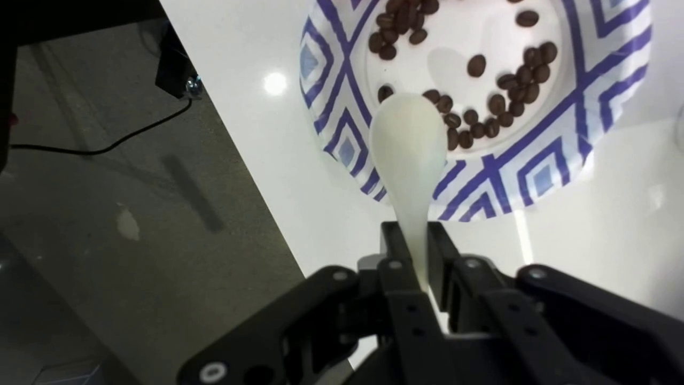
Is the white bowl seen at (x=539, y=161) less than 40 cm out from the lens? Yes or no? Yes
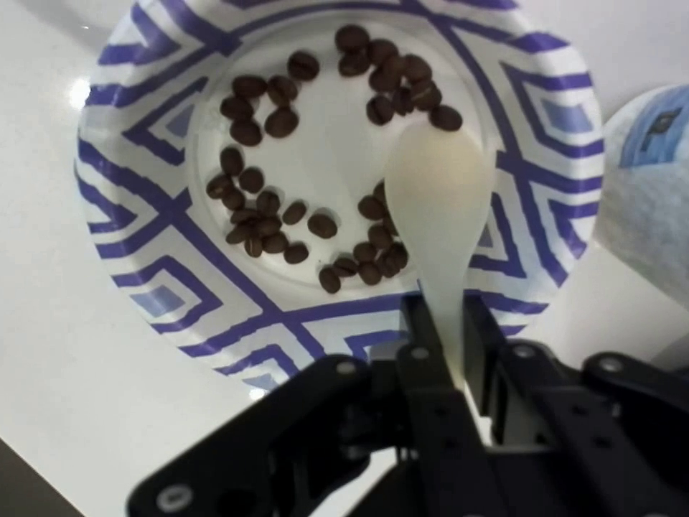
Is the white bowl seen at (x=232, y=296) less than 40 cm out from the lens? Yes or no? Yes
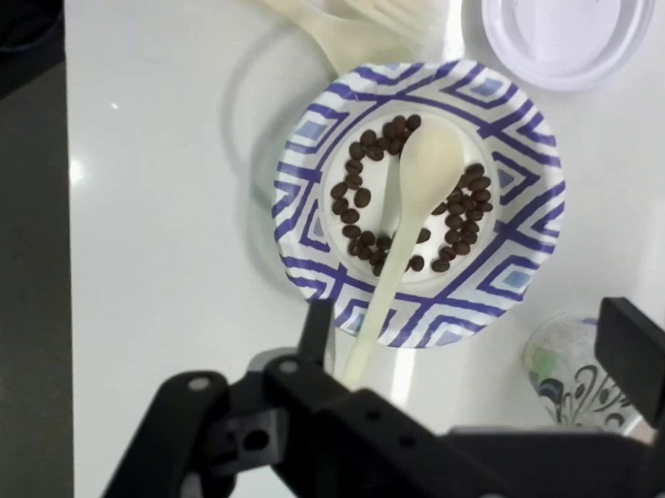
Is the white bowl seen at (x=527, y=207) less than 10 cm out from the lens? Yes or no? No
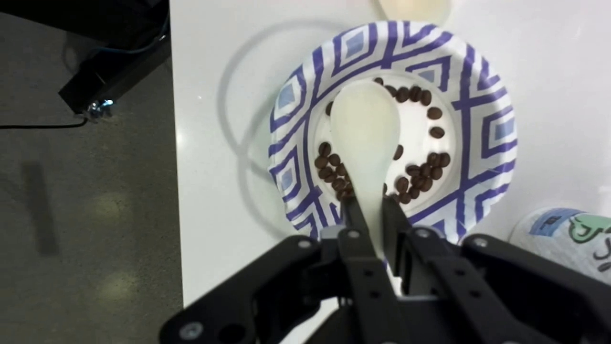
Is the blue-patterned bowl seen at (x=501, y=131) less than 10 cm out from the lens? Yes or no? No
